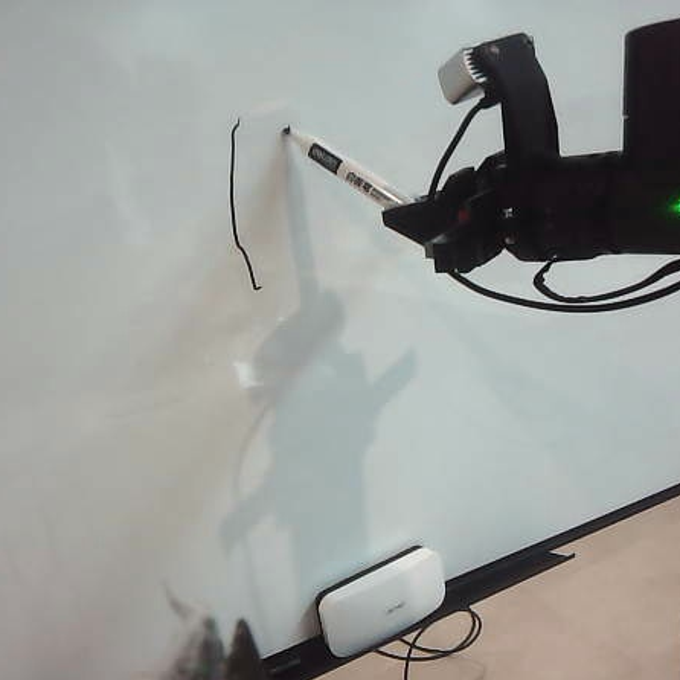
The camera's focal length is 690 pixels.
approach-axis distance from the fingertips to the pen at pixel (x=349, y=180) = 17.2 inches.
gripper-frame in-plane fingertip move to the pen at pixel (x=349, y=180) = 1.9 inches to the right, 1.8 inches down.
